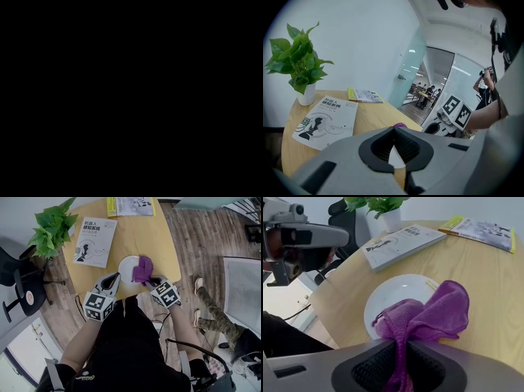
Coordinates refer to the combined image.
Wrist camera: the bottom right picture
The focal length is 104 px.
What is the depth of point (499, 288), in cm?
16.5
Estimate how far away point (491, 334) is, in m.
0.125
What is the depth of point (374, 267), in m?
0.277
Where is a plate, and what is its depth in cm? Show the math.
Position in the image: (391, 294)
Opposite edges: (364, 322), (425, 276)
Span in the image = √((425 − 364)² + (322 − 276)²) = 76 px
True span ≈ 15.7 cm
Depth = focal length × true span / span in the image = 104 × 15.7 / 76 = 21.5 cm
